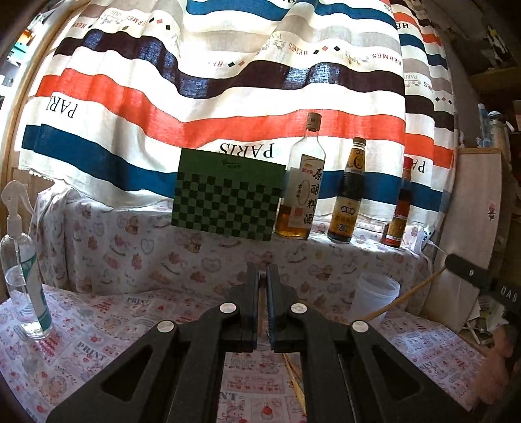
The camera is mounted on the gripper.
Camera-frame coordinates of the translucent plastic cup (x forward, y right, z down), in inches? (11.8, 8.3, 5.8)
